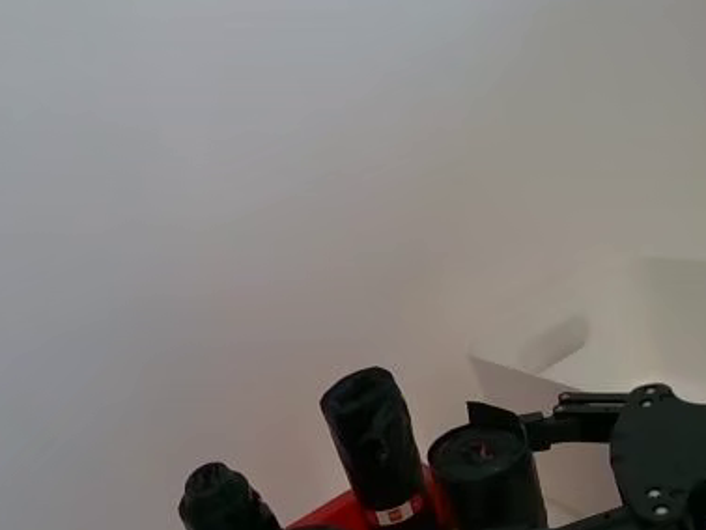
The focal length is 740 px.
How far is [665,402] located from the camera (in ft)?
0.987

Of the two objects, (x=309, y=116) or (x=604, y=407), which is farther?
(x=309, y=116)

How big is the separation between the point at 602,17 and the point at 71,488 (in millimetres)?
570

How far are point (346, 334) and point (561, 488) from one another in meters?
0.193

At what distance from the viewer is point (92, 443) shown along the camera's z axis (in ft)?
1.576

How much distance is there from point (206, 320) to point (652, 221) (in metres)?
0.451

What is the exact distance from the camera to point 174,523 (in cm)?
51.5

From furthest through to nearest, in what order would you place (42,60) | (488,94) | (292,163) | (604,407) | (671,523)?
(488,94) > (292,163) > (42,60) > (604,407) > (671,523)

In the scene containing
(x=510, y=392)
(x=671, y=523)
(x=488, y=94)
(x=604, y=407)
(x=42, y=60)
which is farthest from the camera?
(x=488, y=94)

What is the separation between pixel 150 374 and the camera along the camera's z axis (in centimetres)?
49.6

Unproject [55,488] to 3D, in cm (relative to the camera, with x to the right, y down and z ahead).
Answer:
(-19.6, 14.6, 47.1)

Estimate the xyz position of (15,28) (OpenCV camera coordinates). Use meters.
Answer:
(-0.197, -0.138, 0.438)

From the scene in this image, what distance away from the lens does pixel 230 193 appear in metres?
0.512

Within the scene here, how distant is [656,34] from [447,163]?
10.13 inches

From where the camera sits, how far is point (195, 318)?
1.665 ft

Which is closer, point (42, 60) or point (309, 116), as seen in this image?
point (42, 60)

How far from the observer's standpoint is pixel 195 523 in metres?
0.344

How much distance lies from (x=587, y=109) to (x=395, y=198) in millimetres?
212

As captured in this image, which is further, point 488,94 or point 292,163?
point 488,94

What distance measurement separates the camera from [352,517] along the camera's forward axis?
1.534 feet

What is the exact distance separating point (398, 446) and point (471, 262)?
25.9 cm

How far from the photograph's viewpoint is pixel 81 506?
1.574 feet

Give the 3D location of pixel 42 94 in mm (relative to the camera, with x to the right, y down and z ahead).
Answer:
(-187, -102, 448)
